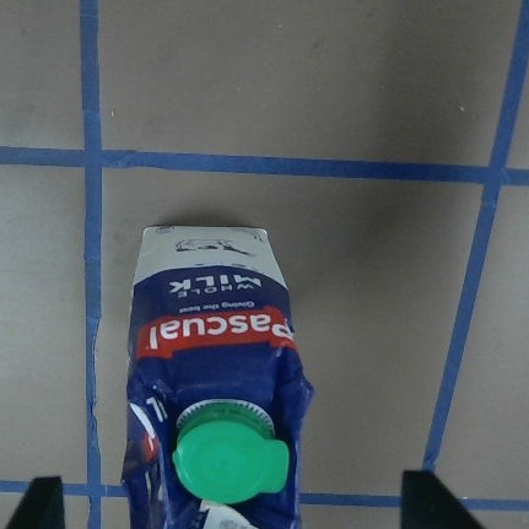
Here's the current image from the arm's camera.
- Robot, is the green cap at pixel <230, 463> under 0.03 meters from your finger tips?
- yep
